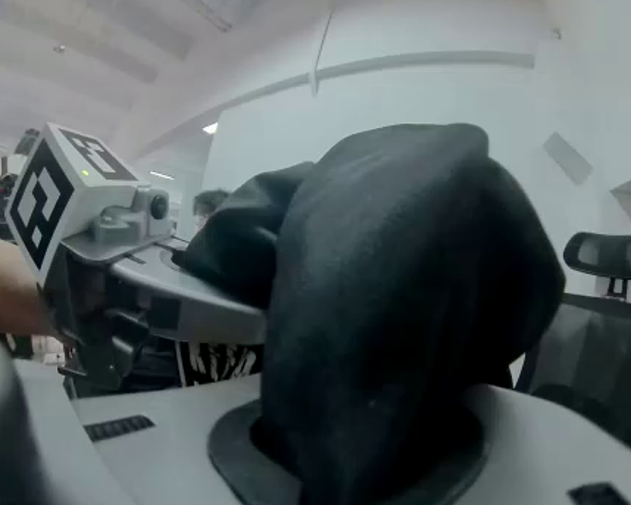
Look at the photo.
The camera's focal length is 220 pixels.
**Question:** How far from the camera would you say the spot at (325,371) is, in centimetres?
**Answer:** about 5.9 centimetres

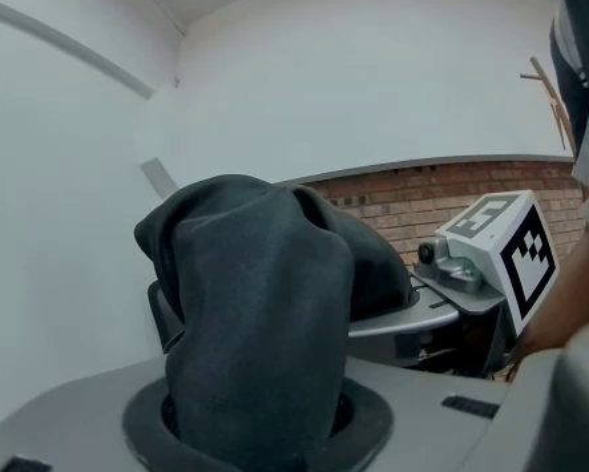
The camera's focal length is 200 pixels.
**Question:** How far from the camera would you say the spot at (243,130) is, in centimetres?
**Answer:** about 94.4 centimetres

